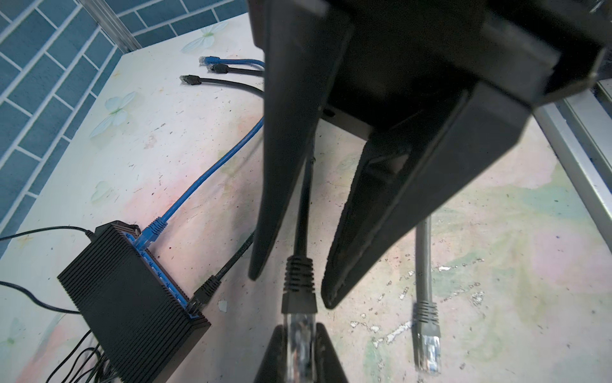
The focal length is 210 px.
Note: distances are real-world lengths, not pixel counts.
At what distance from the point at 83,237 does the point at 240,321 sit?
28.0cm

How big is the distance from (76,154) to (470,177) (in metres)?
0.58

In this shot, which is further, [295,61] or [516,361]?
[516,361]

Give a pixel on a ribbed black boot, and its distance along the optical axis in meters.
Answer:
(298, 285), 0.088 meters

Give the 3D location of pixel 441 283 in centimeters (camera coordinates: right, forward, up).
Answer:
(11.5, 17.1, -5.5)

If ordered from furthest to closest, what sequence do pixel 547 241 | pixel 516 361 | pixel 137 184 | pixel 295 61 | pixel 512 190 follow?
pixel 137 184 > pixel 512 190 > pixel 547 241 > pixel 516 361 > pixel 295 61

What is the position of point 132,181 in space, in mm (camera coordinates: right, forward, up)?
(-252, 327, 41)

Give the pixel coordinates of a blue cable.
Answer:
(153, 229)

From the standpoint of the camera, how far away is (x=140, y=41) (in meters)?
0.58

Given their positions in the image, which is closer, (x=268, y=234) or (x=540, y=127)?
(x=268, y=234)

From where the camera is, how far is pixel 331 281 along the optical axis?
8.4 cm

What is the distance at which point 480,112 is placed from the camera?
5.4 cm

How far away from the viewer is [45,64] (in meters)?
0.42

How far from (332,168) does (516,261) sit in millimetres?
170

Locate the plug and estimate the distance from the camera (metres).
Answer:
[299,327], 0.082 metres

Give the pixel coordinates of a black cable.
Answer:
[205, 292]

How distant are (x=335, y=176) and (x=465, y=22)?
0.609ft

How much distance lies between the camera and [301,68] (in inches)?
2.07

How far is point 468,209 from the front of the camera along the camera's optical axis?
188 millimetres

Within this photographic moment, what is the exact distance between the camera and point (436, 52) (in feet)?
0.17

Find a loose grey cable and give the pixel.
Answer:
(427,319)

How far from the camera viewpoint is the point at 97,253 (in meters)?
0.21
